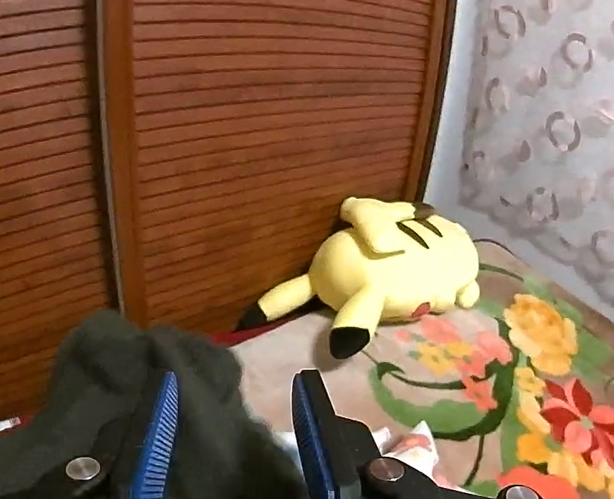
Operator: Tell me how far it is between point x=562, y=401 and point x=466, y=268.
a: 22.6 cm b: 31.9 cm c: 16.1 cm
Robot: b
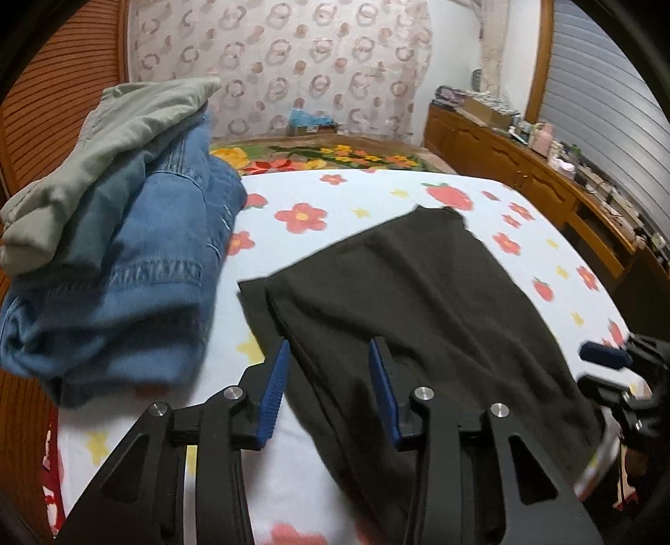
Operator: Tell me how far it is between point x=297, y=429 and point x=266, y=208.
a: 13.7 cm b: 22.2 cm c: 58.6 cm d: 36.1 cm
Robot: b
